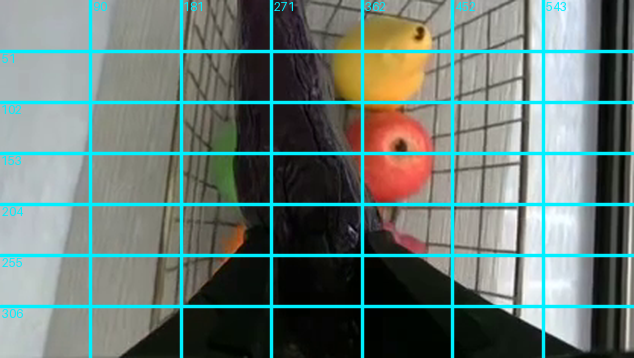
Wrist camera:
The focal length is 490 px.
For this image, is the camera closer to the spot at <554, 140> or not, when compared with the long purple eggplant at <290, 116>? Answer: No
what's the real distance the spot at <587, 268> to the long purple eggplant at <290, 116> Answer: 45.9 centimetres
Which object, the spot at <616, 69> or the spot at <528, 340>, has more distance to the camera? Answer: The spot at <616, 69>
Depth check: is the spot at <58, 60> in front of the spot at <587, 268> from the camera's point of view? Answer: Yes
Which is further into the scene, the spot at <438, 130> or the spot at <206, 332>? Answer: The spot at <438, 130>
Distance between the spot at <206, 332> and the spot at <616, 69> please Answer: 53.3 centimetres
